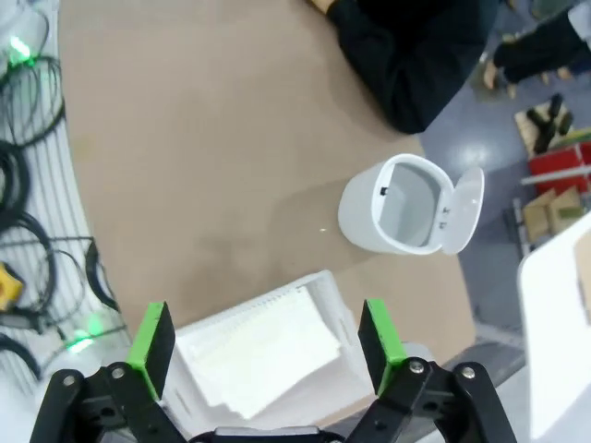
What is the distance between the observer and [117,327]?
585 mm

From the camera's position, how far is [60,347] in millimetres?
556

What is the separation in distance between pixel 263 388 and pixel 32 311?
0.513m

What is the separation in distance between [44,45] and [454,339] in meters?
1.136

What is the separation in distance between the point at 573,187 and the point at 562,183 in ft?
0.315

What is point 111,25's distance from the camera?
47.6 cm

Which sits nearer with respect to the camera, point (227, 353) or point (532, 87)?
point (227, 353)

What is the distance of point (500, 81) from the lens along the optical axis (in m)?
1.762

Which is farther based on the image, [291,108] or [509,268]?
[509,268]

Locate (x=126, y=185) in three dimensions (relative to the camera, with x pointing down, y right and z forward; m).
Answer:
(-0.071, -0.269, 0.484)

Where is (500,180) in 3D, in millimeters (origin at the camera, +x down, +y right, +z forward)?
(-295, 1212, 1734)

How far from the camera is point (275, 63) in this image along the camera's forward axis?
54.0 centimetres

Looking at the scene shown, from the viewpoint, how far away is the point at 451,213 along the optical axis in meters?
0.440

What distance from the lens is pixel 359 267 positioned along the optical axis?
21.98 inches

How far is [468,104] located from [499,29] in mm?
899

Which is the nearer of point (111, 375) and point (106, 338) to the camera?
point (111, 375)

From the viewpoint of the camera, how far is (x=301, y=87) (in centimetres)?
54.8

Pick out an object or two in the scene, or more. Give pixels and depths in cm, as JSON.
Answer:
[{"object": "white basket", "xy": [336, 299], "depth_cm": 47.3}]
